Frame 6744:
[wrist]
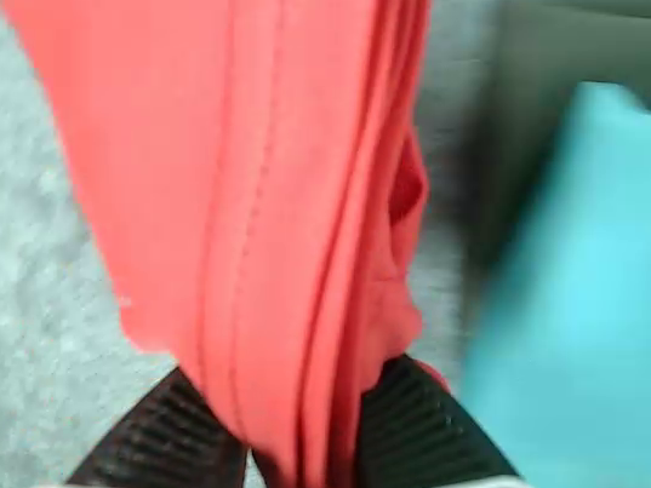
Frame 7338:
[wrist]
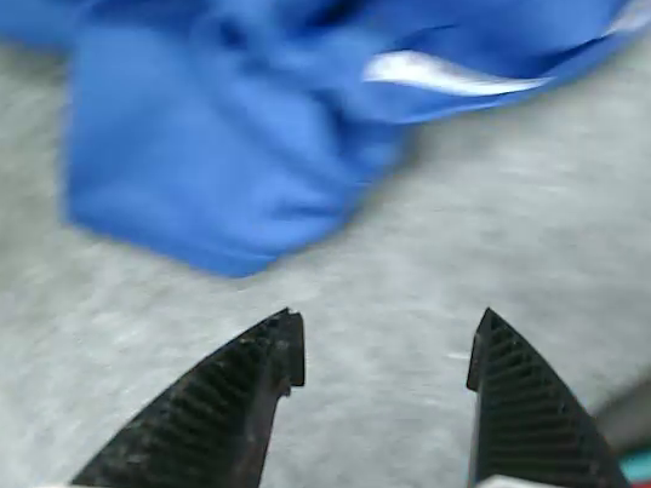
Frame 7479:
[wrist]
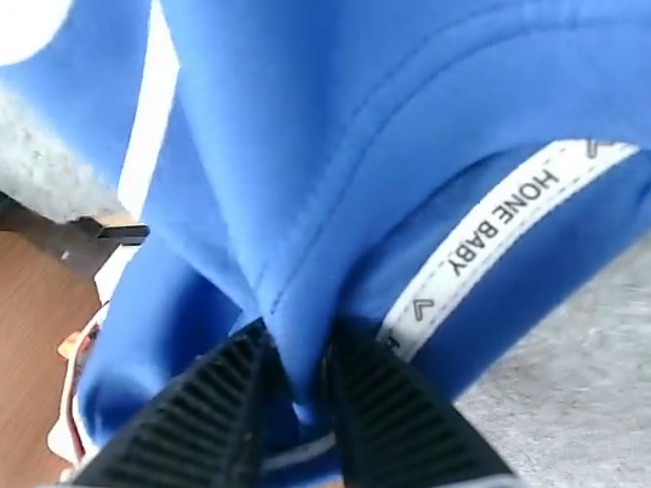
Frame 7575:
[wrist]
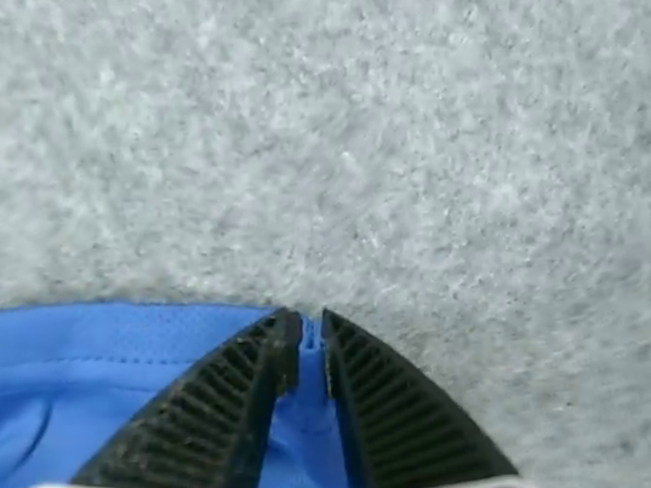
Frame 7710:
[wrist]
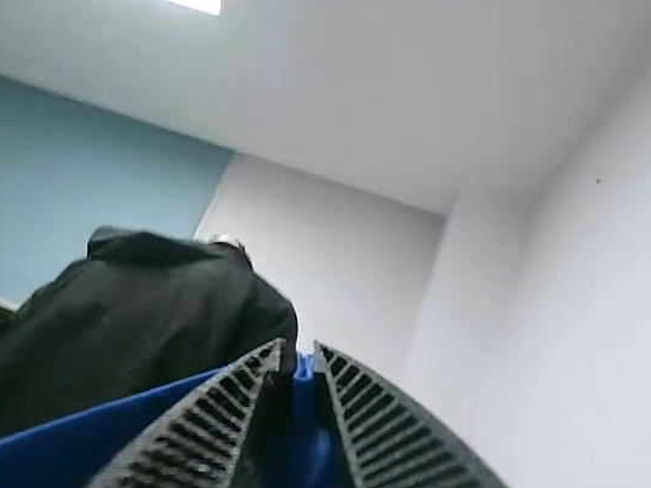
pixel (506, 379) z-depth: 1552 mm
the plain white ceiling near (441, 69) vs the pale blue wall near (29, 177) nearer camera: the plain white ceiling
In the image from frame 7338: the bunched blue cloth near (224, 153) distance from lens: 209 mm
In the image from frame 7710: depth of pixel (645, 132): 1319 mm
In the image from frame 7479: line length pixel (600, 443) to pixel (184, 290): 182 mm
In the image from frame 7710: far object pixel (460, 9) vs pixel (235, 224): pixel (235, 224)
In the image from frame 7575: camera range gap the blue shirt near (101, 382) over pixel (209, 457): 33 mm
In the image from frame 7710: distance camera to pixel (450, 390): 1665 mm
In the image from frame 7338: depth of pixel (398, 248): 222 mm
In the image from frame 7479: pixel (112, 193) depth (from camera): 201 mm
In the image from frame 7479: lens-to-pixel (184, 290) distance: 136 mm
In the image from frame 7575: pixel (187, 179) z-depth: 118 mm
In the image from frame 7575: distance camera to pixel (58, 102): 115 mm
